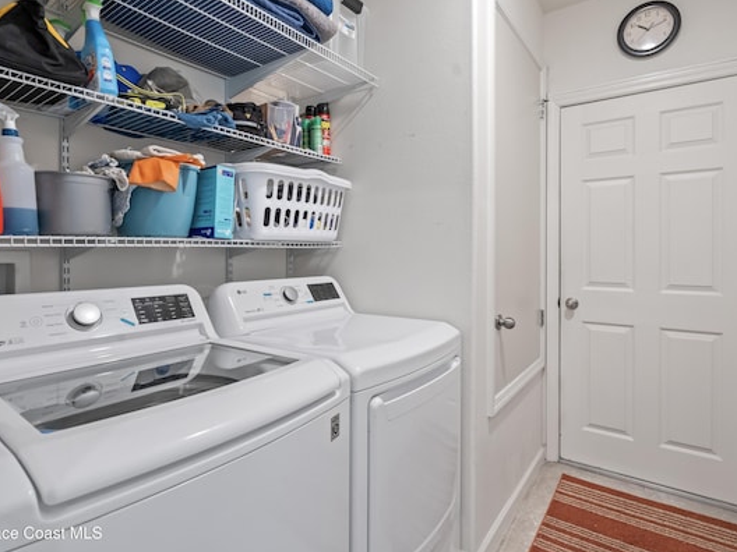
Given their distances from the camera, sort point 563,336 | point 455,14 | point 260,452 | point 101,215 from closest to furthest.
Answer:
point 260,452 < point 101,215 < point 455,14 < point 563,336

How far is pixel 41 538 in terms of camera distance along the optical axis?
0.55 meters

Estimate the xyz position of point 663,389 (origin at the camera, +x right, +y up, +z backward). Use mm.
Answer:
(1585, -610, -2409)

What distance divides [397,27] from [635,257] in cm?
174

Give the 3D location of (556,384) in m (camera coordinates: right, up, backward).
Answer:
(1.13, -0.65, -2.70)

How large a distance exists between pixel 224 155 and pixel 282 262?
56 centimetres

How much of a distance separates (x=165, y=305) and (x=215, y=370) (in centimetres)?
34

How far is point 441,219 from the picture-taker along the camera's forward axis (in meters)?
1.75

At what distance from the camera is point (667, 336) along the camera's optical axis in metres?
2.39

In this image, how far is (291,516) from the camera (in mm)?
871

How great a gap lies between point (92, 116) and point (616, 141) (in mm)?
2492

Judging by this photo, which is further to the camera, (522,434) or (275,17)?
(522,434)

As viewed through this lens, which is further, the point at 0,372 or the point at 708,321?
the point at 708,321

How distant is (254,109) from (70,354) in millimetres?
1045

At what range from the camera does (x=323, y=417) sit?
0.98m

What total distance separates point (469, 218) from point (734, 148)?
1.55m

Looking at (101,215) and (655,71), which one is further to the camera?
(655,71)

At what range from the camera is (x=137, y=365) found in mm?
1093

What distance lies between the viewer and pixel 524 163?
2.32 meters

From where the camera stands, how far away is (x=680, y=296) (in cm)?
234

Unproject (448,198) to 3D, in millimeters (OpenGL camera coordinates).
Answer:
(311, 302, -1732)

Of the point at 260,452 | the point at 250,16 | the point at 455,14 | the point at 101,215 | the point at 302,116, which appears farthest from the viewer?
the point at 302,116

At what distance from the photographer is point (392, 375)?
1200 millimetres
